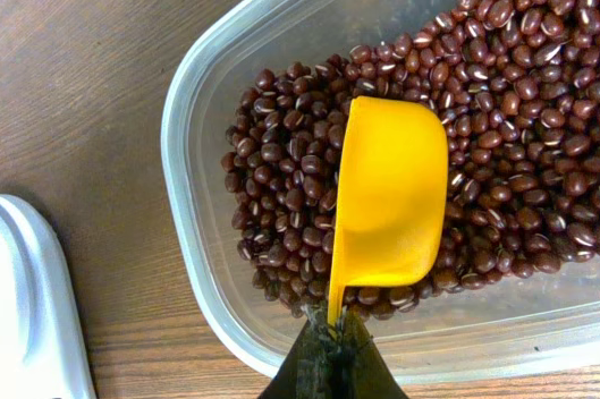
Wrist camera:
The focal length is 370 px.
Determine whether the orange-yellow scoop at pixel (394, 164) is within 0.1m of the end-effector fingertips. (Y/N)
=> Y
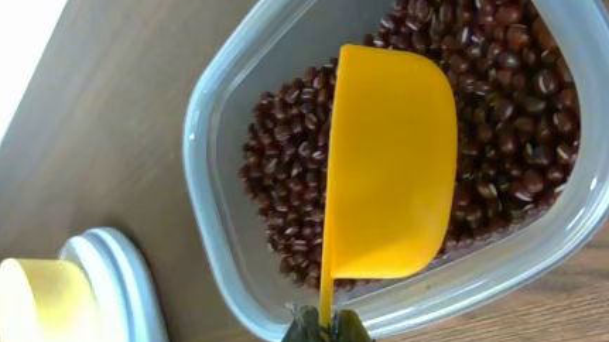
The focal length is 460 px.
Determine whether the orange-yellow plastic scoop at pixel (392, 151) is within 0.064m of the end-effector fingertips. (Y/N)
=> Y
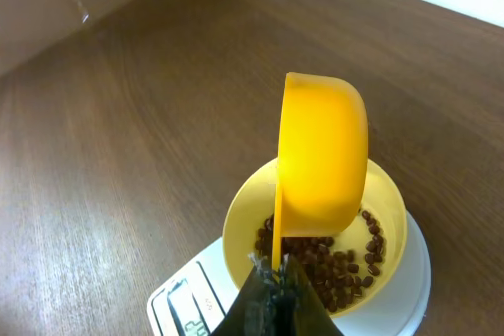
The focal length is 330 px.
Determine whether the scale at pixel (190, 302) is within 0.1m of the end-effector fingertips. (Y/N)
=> N
